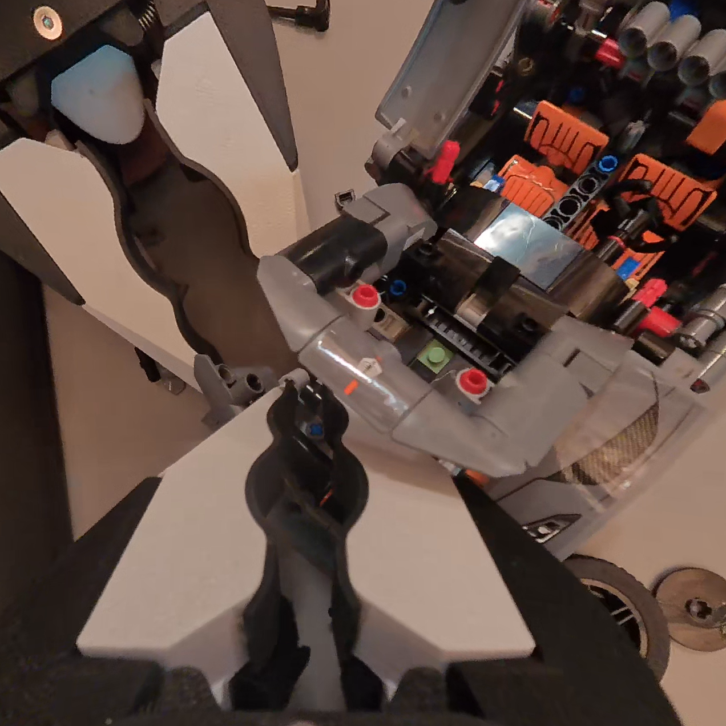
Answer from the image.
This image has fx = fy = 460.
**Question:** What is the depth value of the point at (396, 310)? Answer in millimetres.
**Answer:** The camera is separated from the point at (396, 310) by 147 millimetres.

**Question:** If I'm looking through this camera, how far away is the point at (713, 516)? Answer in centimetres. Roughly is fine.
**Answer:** The depth of the point at (713, 516) is 15 centimetres.

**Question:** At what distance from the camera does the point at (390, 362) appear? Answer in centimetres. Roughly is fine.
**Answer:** Measured from the camera, the point at (390, 362) is 9 centimetres away.

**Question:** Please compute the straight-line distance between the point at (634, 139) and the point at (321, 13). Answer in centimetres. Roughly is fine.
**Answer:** A straight line from the point at (634, 139) to the point at (321, 13) would be 15 centimetres long.

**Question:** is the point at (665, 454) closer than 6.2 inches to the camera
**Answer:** Yes.

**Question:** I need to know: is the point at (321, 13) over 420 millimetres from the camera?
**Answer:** No.

